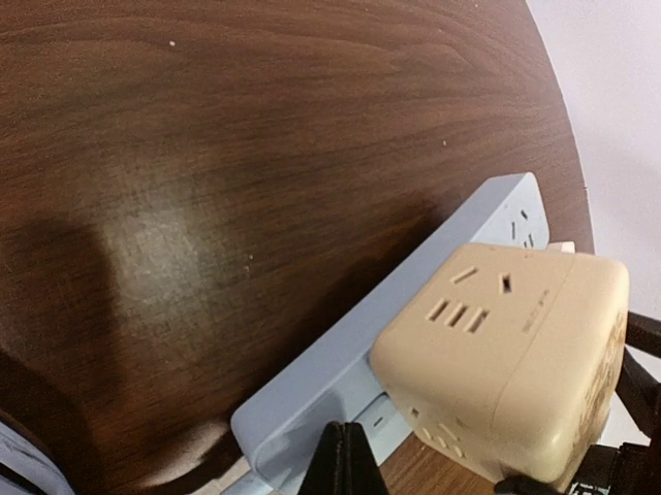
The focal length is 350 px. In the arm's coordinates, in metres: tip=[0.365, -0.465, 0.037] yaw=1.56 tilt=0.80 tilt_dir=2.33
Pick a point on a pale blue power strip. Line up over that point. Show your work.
Pale blue power strip: pixel (310, 397)
Spot straight below the gripper: (288, 406)
Offset right in the picture: about -0.009 m, ignoring height (the point only appears right of the landing spot because of the viewpoint)
Offset up in the picture: about 0.014 m
Picture right, in the arm's axes = (cos(yaw), sin(yaw)) = (cos(1.56), sin(1.56)) = (0.011, 1.000)
Picture up, in the arm's axes = (-sin(yaw), cos(yaw)) = (-1.000, 0.011)
Move = offset right * picture right + offset up * picture up = -0.009 * (0.011, 1.000) + 0.014 * (-1.000, 0.011) = (-0.014, -0.009) m
Goal = tip + move = (0.365, -0.465) + (-0.014, -0.009) = (0.351, -0.474) m
Length of the move = sqrt((-0.014)^2 + (-0.009)^2) = 0.017 m
Lined up before moving (within 0.02 m)? 0.017 < 0.02, so yes
